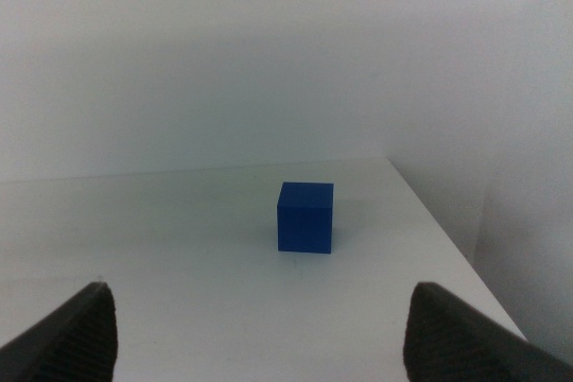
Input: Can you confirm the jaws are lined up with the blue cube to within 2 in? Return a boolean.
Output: False
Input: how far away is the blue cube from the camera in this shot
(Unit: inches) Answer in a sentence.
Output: Looking through the camera, the blue cube is about 17.4 in away.
